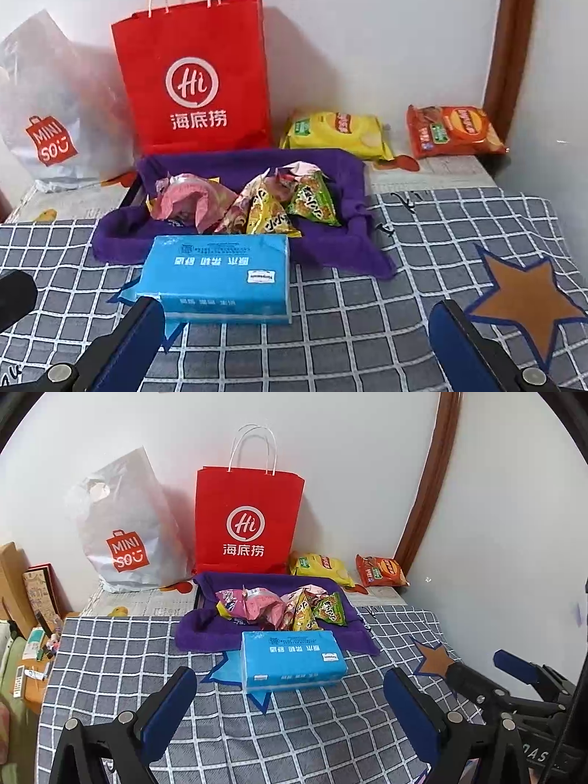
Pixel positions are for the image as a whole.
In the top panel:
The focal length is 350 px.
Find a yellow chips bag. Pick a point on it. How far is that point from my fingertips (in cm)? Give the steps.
Where the fingertips would meet: at (300, 301), depth ≈ 12.9 cm
Yellow chips bag: at (335, 131), depth ≈ 58.7 cm
Forward = object depth − fingertip depth = 58.7 − 12.9 = 45.8 cm
Right of the fingertips ≈ 6.5 cm
Down from the fingertips ≈ -16.4 cm
Total distance = √(forward² + right² + down²) = √(45.8² + 6.5² + (-16.4)²) = 49.1 cm
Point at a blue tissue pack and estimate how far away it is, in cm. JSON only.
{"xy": [223, 279], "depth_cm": 32.8}
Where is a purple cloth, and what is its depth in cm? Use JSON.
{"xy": [346, 172], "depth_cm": 51.4}
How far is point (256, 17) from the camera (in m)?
0.430
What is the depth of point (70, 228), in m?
0.455
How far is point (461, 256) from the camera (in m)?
0.408
